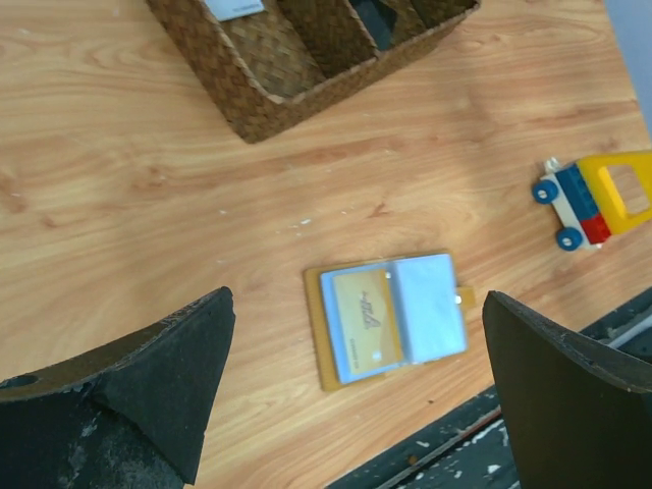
1. How far is the fingertip position from the gold card?
1: 0.238 meters 2: 0.390 meters
1: 0.238 meters
